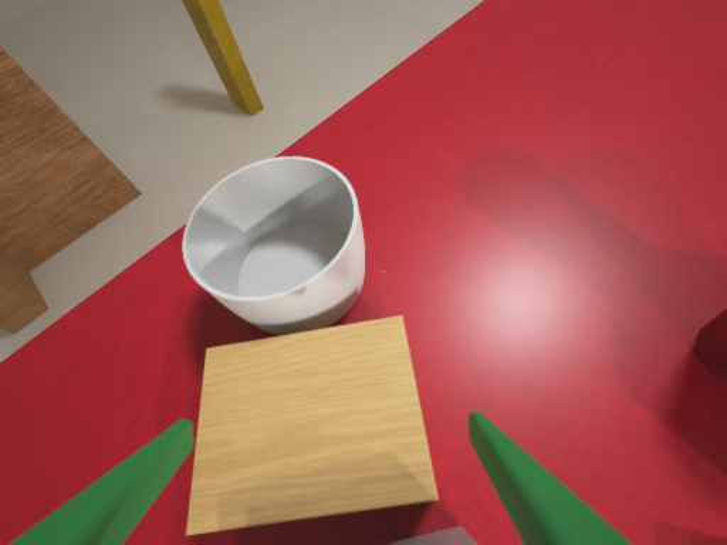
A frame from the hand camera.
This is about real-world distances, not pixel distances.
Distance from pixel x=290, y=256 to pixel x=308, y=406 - 14.7cm
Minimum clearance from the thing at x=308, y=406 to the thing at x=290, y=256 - 1.2cm
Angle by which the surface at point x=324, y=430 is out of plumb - 90 deg
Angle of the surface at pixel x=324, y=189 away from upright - 2 deg
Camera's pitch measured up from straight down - 31 deg
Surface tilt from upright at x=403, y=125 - 90 deg
